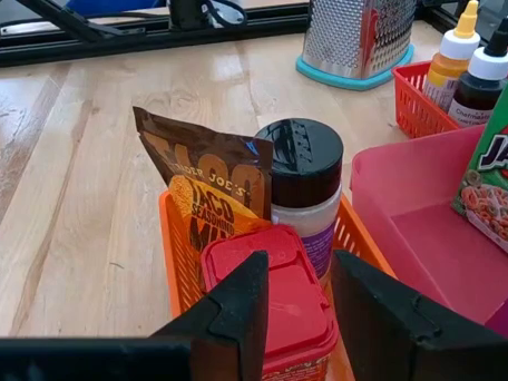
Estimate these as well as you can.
The orange tray at (352, 237) - right of the hand or not?
1) No
2) Yes
2)
I need to center on the brown taco packet. Shift left or right?
1) right
2) left
2)
Robot, how far up or down in your own frame do you need to shift to line up with the red-lidded jar?
1) 4cm down
2) 4cm up
1)
In the image, to point at the brown taco packet, up or down for the end effector?
1) down
2) up
2)
What's the along-axis gap between the gripper tips and the red-lidded jar, in centimetres? A rough figure will do.
2cm
